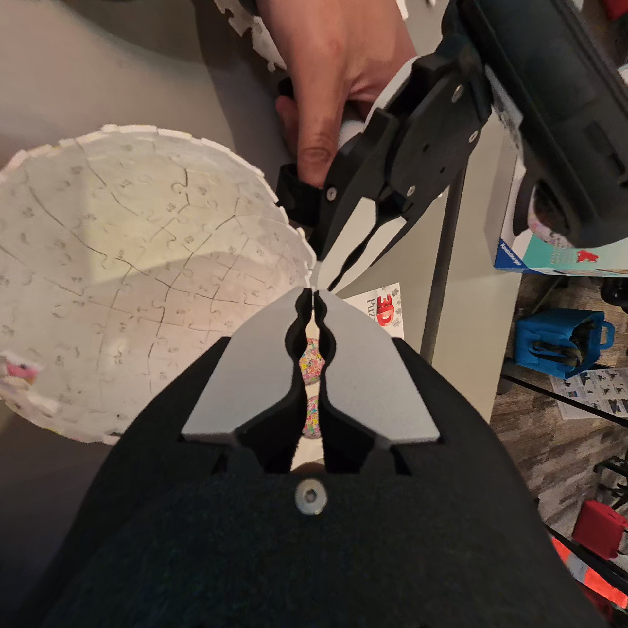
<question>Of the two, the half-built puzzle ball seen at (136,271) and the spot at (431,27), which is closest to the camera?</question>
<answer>The half-built puzzle ball seen at (136,271)</answer>
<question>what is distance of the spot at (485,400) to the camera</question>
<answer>About 15.4 inches</answer>
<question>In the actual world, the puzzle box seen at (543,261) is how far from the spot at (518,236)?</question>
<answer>About 1.7 inches</answer>
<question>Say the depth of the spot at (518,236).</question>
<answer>About 12.6 inches</answer>
